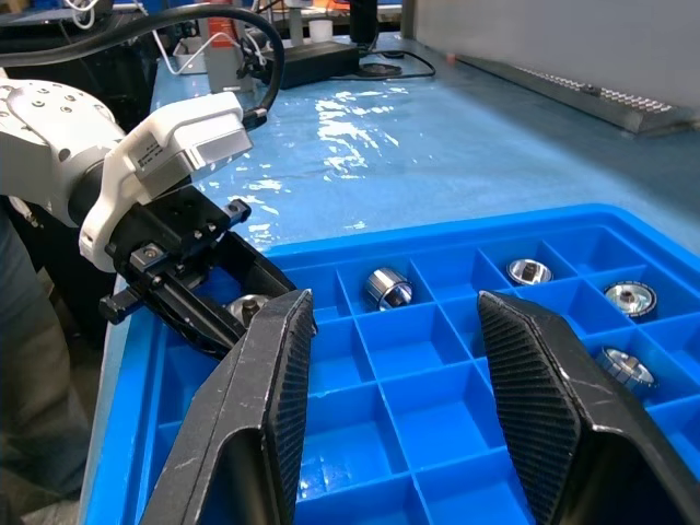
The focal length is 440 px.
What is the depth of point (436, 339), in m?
0.257
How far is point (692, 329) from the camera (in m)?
0.249
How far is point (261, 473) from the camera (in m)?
0.064
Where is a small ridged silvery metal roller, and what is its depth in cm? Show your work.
Pixel: (387, 289)
Edges: (365, 293), (409, 283)
Apparent size = sqrt((409 - 365)^2 + (293 - 283)^2) = 45 px
Real size: about 2.8 cm
Depth = focal length * real size / apparent size = 440 * 2.8 / 45 = 27.4 cm
